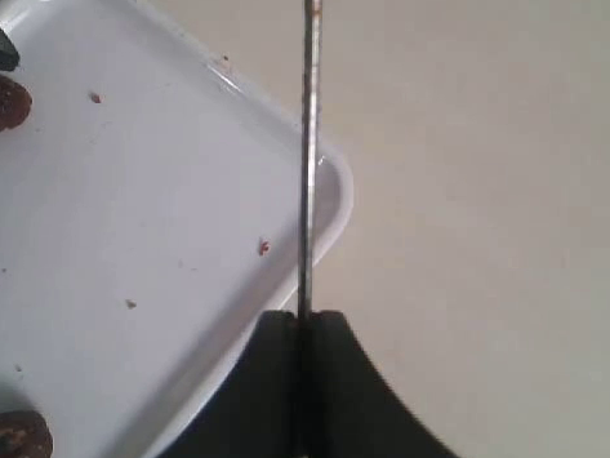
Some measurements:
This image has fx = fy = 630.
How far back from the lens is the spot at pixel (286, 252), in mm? I'd estimate 279 mm.
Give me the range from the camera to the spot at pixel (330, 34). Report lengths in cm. About 30.1 cm.
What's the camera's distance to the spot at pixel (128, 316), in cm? I'd say 27.3 cm.
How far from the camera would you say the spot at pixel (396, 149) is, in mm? I'd say 290 mm.
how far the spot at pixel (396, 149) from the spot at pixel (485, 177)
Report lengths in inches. 1.6 in or so.
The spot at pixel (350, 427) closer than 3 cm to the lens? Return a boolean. false
